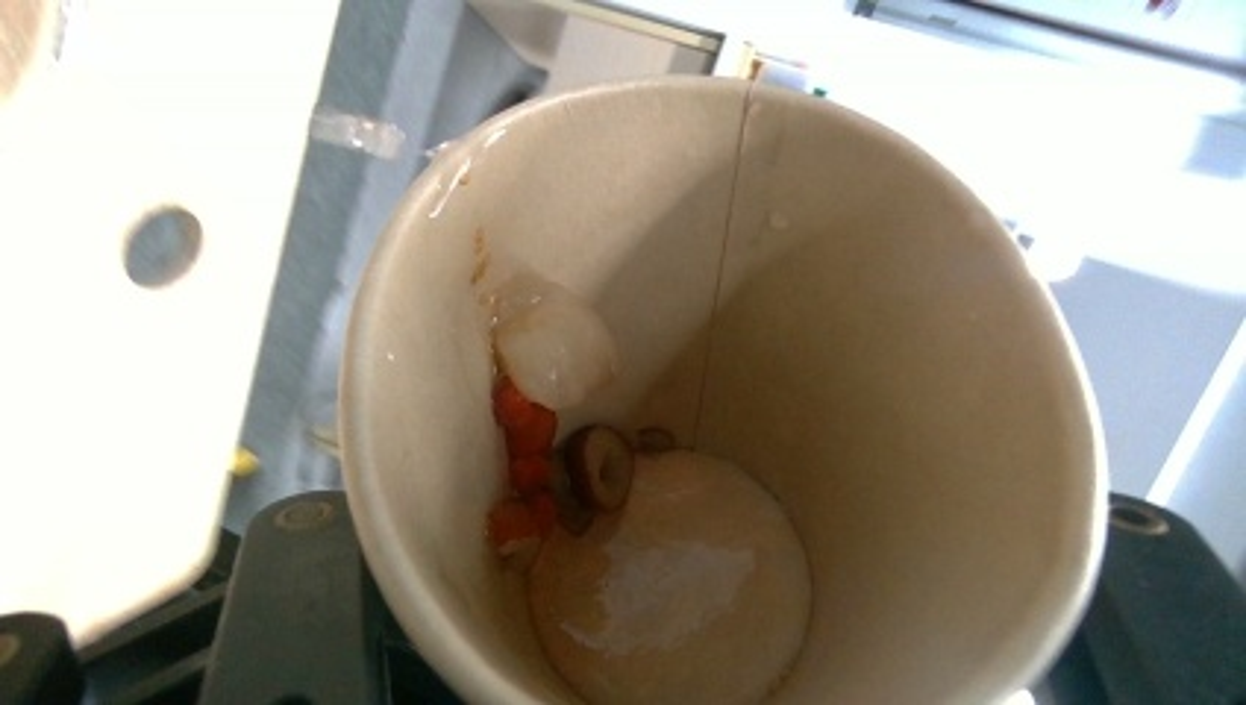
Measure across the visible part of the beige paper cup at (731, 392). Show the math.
Actual span ≈ 7.7 cm
Opposite edges: (345, 392), (1085, 392)
Apparent span = 1085 - 345 = 740 px
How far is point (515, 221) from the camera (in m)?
0.091
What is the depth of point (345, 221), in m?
1.434
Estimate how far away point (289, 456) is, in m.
1.570
